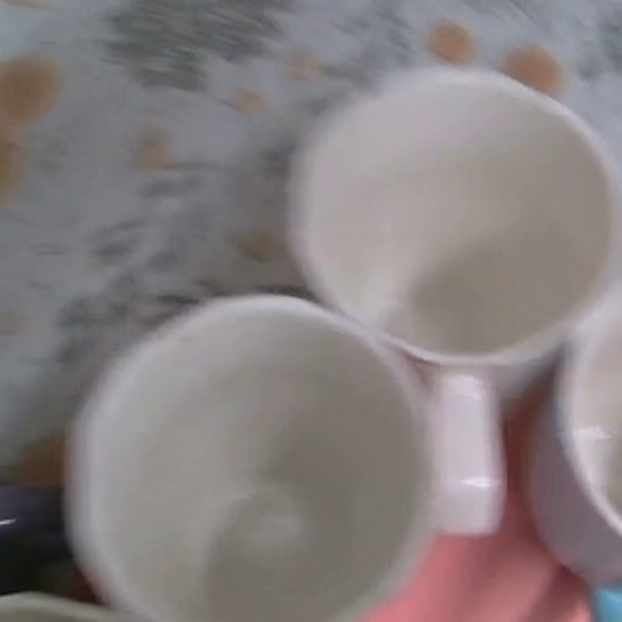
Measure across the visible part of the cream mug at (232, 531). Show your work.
True size ~ 7.8 cm
Edge pixels: (71, 451), (379, 604)
Size in pixels = sqrt((379 - 71)**2 + (604 - 451)**2) = 344 px
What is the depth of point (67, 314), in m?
0.32
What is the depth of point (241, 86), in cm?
34.9
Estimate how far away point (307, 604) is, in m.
0.19
